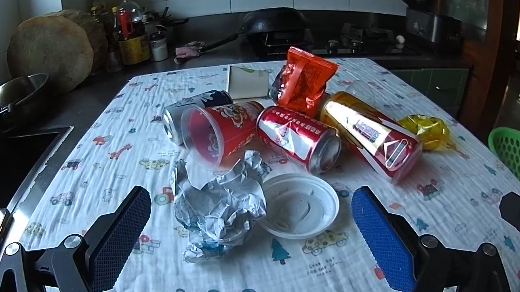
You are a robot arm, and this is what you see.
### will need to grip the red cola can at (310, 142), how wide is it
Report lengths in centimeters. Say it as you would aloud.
Six centimetres.

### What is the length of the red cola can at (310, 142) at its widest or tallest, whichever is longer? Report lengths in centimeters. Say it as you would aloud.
Twelve centimetres.

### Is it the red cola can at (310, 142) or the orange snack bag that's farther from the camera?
The orange snack bag.

